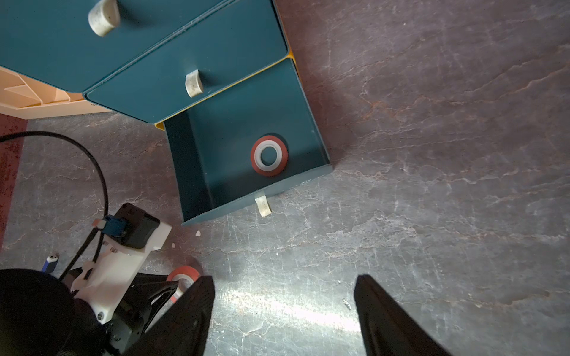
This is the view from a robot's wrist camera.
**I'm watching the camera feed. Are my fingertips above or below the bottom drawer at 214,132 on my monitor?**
below

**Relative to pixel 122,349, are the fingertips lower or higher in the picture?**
higher

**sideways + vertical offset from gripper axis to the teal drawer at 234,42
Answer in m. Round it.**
0.04 m left and 0.11 m up

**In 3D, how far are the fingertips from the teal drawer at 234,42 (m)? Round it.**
0.18 m

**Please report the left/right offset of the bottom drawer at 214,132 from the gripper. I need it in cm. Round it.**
11 cm left

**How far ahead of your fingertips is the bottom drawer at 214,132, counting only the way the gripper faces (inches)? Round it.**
9 in

